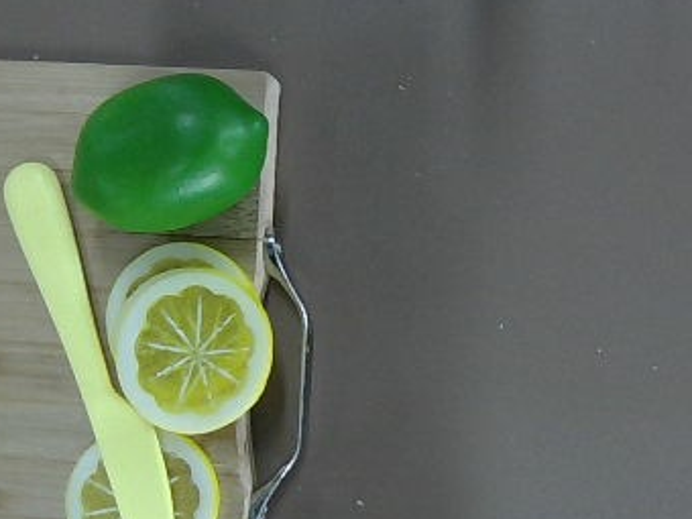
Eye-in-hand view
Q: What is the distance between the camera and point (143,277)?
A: 36.5 cm.
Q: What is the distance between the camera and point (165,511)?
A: 36.3 cm.
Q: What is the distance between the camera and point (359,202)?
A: 37.6 cm.
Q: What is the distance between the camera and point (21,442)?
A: 38.4 cm.
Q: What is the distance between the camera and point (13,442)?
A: 38.4 cm.
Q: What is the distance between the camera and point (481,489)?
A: 36.6 cm.
